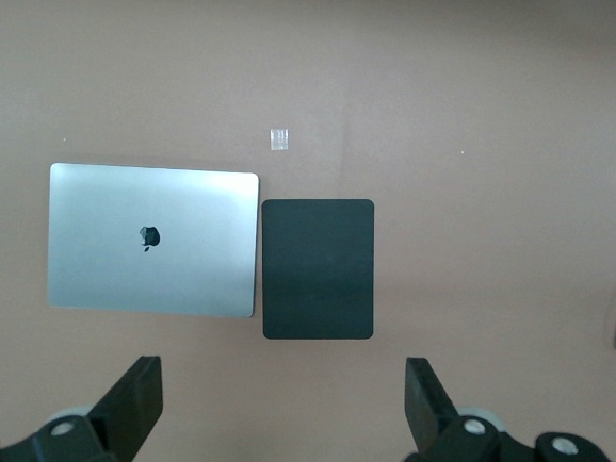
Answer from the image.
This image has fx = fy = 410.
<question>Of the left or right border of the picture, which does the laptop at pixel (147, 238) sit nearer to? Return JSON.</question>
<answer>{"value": "left"}</answer>
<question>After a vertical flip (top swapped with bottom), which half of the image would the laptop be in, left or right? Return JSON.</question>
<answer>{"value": "left"}</answer>
